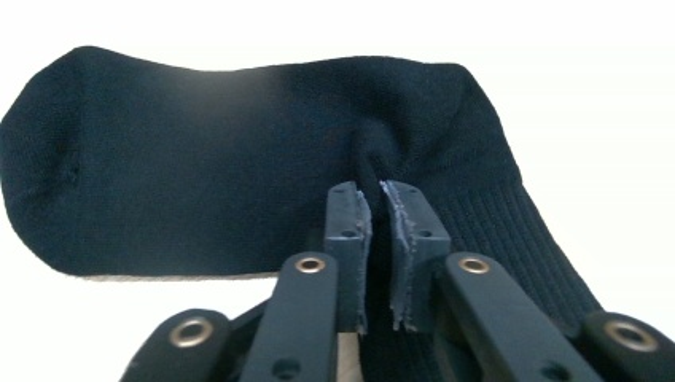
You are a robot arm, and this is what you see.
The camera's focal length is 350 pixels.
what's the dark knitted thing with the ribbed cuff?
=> It's a sock.
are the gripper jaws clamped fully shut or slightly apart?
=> slightly apart
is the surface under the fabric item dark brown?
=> no, it's white
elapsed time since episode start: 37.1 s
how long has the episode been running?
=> It's been running for 37.1 s.
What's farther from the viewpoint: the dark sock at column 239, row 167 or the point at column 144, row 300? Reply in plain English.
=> The dark sock at column 239, row 167 is farther.
